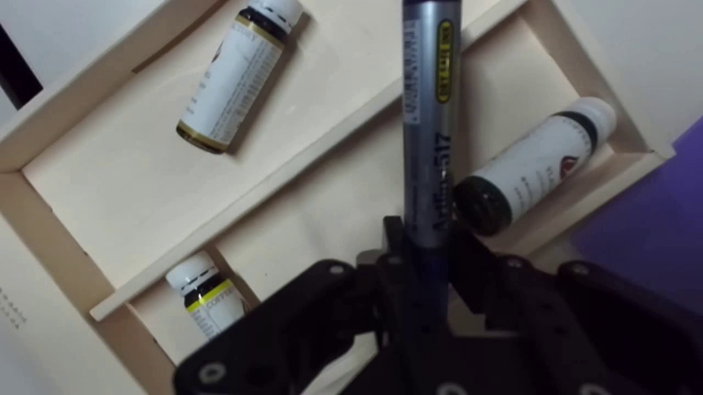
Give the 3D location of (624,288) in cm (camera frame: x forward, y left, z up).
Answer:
(11.3, -7.6, -2.5)

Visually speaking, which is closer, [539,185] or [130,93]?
[539,185]

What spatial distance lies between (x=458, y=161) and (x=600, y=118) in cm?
5.9

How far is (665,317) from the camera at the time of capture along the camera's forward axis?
0.100 metres

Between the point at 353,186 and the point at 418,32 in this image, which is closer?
the point at 418,32

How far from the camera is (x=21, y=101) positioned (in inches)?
8.11

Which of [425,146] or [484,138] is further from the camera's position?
[484,138]

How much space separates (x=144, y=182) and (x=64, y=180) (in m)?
0.043

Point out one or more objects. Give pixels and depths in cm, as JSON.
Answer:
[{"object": "tray", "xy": [148, 197], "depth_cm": 20.6}, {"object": "dark-bottomed bottle", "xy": [535, 164], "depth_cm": 15.2}, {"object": "small bottle", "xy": [233, 82], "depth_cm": 17.9}, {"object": "silver marker", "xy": [431, 120], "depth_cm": 12.9}, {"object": "divider", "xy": [269, 186], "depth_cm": 19.3}, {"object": "yellow-banded bottle", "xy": [209, 296], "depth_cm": 19.4}]

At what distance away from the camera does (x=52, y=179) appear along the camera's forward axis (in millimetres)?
209

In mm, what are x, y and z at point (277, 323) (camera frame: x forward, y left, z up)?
(96, 18, -30)

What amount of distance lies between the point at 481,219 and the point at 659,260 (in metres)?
0.107

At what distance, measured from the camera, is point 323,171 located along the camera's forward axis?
19.8 cm

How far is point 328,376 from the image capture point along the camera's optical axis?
0.211 meters

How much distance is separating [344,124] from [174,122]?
8.5 centimetres

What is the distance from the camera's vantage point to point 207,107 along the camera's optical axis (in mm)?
181

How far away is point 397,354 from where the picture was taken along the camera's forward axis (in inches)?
3.44

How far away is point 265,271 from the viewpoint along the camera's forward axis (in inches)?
8.12
